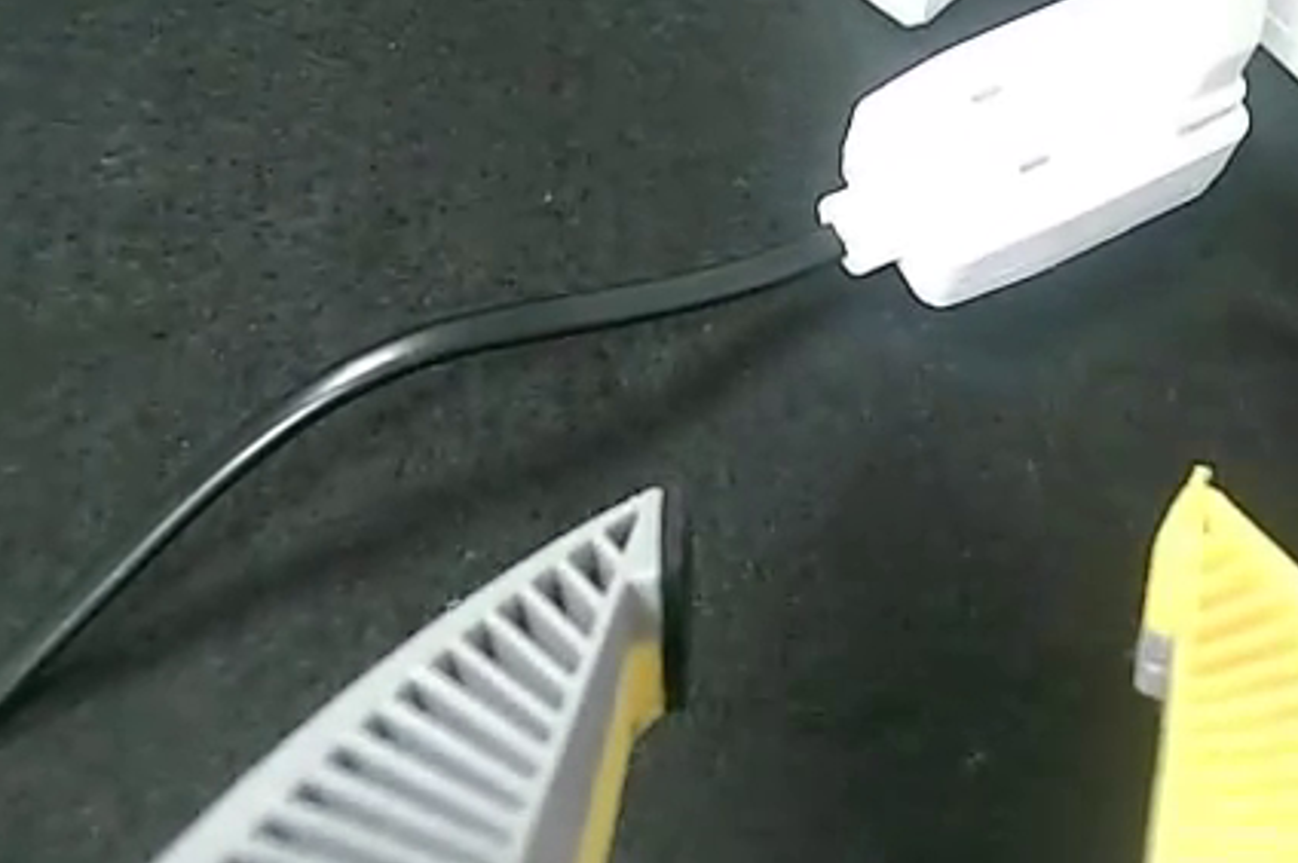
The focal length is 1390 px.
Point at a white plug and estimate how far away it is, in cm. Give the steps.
Location: (1088, 114)
Edge pixels: (1047, 8), (1175, 205)
Apparent span = √((1175 − 1047)² + (205 − 8)²) = 235 px
True span ≈ 3.3 cm
Distance = focal length × true span / apparent span = 1390 × 3.3 / 235 = 19.5 cm
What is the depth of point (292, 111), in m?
0.207
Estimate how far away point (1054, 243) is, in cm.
18.9
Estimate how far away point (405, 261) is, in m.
0.197
